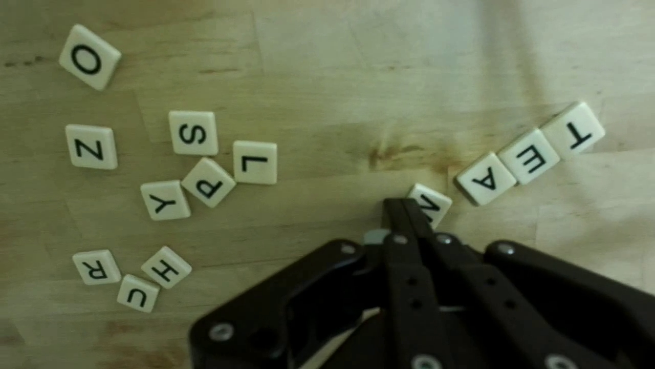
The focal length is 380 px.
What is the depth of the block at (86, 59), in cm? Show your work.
Physical size: about 1.9 cm
Opposite edges: (76, 76), (101, 38)
Apparent size = sqrt((101 - 76)^2 + (76 - 38)^2) = 45 px
Distance = focal length * physical size / apparent size = 380 * 1.9 / 45 = 16.0 cm
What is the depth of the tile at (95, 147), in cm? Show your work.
Physical size: about 2.1 cm
Opposite edges: (68, 147), (115, 147)
Apparent size = 115 - 68 = 47 px
Distance = focal length * physical size / apparent size = 380 * 2.1 / 47 = 17.0 cm
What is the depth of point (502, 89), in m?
0.150
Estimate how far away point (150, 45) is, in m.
0.149
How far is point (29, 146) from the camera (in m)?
0.170
